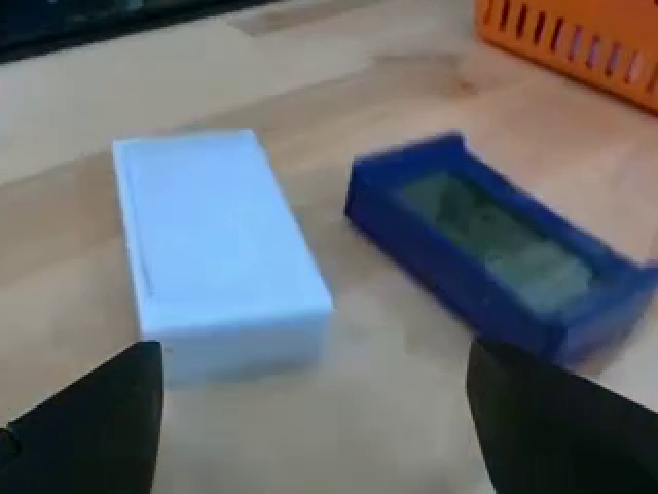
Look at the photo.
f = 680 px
Sideways and up-down adjustment to point the claw at the navy case at pixel (566, 332)? Answer: 4.3cm right / 0.2cm up
By how much, and which way, is the white rectangular block off to the side of the gripper? Answer: 1.7cm left
how far in front of the tool tip is the white rectangular block, along the approach Answer: approx. 1.3cm
How far past the fingertips, in the pointing direction, is the navy case at pixel (566, 332)? Answer: approx. 1.3cm
